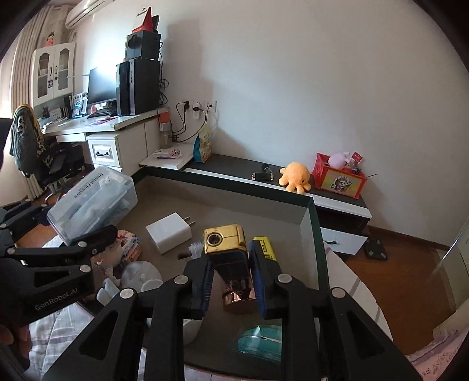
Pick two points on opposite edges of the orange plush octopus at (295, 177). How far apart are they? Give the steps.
True span: about 15.6 cm
Edges: (281, 176), (309, 179)
Span in the image = sqrt((309 - 281)^2 + (179 - 176)^2) = 28 px
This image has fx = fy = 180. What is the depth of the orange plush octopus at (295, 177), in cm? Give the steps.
Depth = focal length * true span / span in the image = 180 * 15.6 / 28 = 100.3 cm
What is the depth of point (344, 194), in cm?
99.2
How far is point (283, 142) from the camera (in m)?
1.120
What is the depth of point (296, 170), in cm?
93.1
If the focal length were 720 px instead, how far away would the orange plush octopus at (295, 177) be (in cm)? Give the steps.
Depth = focal length * true span / span in the image = 720 * 15.6 / 28 = 401.1 cm
